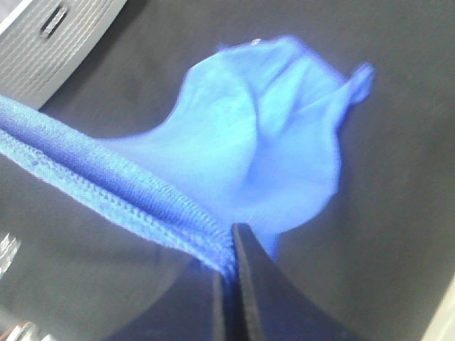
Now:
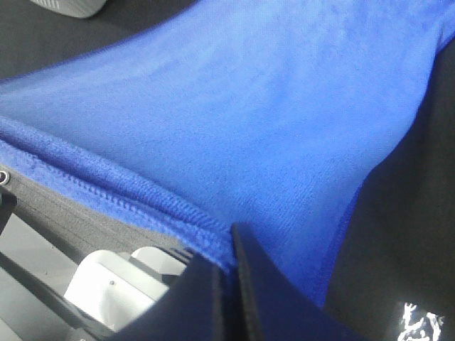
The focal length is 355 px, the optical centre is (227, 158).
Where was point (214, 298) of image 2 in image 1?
on the gripper
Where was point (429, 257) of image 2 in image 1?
out of view
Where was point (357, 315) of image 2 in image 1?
out of view
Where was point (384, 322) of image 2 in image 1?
out of view
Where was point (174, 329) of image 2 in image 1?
on the gripper
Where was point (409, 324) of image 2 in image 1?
out of view
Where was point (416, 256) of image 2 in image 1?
out of view
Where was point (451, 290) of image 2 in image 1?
out of view
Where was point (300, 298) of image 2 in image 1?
on the gripper
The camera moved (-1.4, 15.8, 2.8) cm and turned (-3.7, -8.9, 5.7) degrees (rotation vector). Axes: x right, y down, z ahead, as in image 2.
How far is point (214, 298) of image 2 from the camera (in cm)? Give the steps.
In image 1: it moves with the camera, so can't triangulate
Depth ≈ 7.5 cm
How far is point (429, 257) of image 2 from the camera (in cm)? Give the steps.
In image 1: out of view, so can't triangulate
Depth ≈ 37.5 cm
